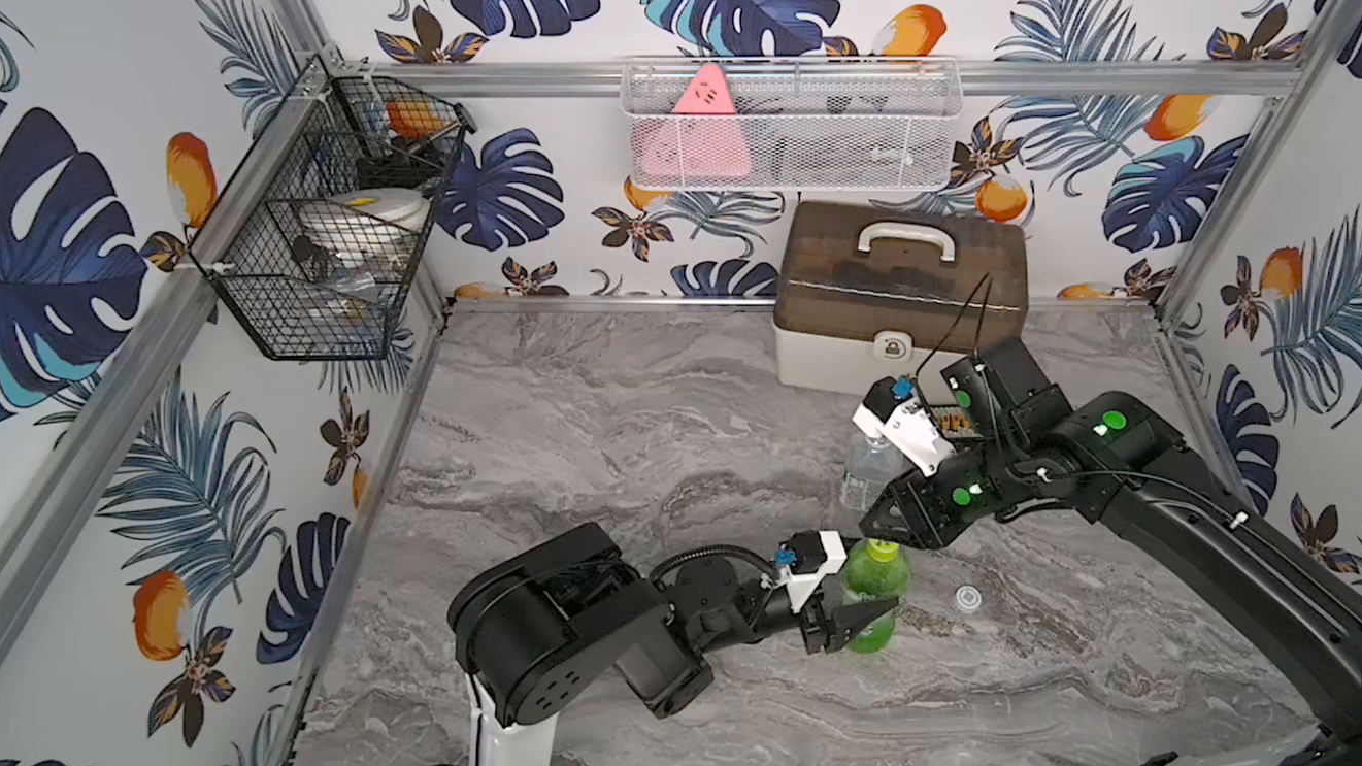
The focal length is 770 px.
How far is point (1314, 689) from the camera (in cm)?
49.4
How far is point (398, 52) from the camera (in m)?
0.946
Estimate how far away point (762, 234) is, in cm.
118.8
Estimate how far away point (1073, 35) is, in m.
0.932
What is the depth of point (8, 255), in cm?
55.9
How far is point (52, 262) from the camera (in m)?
0.593
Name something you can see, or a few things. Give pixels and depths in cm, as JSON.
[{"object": "black wire basket", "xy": [314, 246], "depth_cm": 84.1}, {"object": "pink triangle card", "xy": [701, 138], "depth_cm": 91.4}]
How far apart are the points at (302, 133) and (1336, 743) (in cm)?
106.5
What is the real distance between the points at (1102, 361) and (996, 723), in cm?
59.0
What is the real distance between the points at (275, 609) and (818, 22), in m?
0.930
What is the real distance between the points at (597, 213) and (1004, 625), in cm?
79.7
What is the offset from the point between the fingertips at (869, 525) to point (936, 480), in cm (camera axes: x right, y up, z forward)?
4.5, 5.3, -8.6
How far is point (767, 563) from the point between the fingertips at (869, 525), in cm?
11.1
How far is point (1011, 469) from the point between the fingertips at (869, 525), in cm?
20.8
